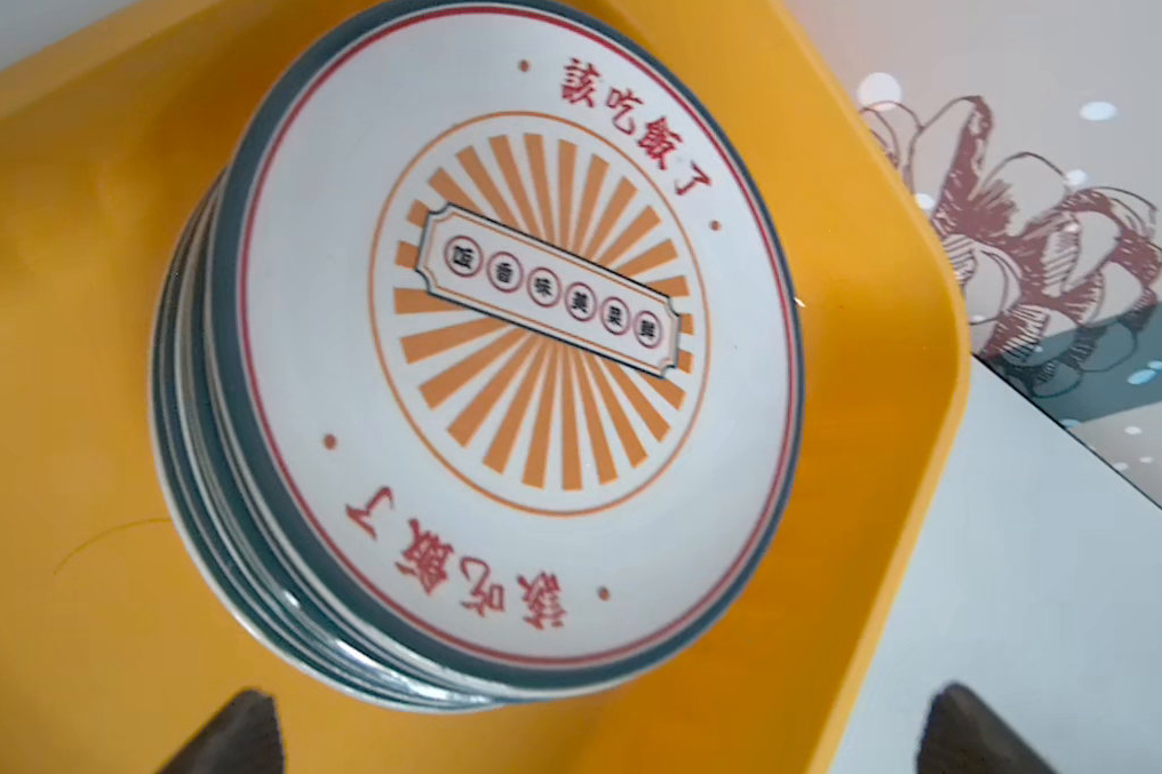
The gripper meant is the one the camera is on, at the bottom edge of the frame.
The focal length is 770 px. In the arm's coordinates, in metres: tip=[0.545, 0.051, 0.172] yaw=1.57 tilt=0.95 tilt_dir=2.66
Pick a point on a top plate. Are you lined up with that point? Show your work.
Top plate: at (514, 326)
Spot straight below the gripper: (335, 659)
Gap right in the picture ≈ 0.038 m
Gap up in the picture ≈ 0.079 m
Picture right, in the arm's axes = (cos(yaw), sin(yaw)) = (cos(1.57), sin(1.57)) = (0.001, 1.000)
Picture up, in the arm's axes = (-sin(yaw), cos(yaw)) = (-1.000, 0.001)
Move = gap right * picture right + gap up * picture up = 0.038 * (0.001, 1.000) + 0.079 * (-1.000, 0.001) = (-0.079, 0.038) m
Target = tip + move = (0.545, 0.051) + (-0.079, 0.038) = (0.466, 0.089) m
Length of the move = sqrt((-0.079)^2 + 0.038^2) = 0.088 m
Lined up (within 0.02 m)? 0.088 >= 0.02, so no
